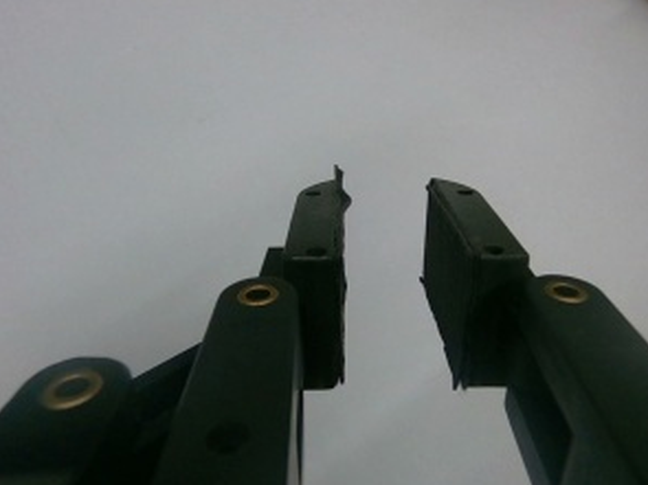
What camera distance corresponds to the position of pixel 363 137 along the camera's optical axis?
0.234m

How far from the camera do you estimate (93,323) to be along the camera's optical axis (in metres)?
0.185

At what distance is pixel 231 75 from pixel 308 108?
4.2 cm

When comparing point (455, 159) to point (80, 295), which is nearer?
point (80, 295)

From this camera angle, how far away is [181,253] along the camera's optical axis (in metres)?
0.201

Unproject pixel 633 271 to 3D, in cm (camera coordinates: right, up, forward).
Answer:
(14.8, -1.4, 21.8)

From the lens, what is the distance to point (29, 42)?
23.8 centimetres

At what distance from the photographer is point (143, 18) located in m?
0.252

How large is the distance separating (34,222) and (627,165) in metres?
0.285

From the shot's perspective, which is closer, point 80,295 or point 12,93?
point 80,295

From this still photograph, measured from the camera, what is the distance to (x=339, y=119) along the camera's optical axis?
9.35 inches

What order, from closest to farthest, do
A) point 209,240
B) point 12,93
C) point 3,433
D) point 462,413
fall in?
1. point 3,433
2. point 462,413
3. point 209,240
4. point 12,93

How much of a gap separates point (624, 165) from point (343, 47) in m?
0.164

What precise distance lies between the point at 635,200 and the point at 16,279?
285 mm

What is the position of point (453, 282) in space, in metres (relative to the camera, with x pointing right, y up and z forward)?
(0.025, -0.008, 0.091)

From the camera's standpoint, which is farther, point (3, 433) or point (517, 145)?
point (517, 145)

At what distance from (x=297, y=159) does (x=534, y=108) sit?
0.444ft

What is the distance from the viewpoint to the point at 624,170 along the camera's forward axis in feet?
0.795

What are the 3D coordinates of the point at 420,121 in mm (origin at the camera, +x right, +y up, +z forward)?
(50, 62, 242)

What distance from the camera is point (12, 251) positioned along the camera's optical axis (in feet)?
0.637

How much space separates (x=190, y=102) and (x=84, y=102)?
47 mm

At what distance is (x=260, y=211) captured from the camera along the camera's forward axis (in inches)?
8.35

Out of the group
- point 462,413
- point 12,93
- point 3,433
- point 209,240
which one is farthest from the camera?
point 12,93
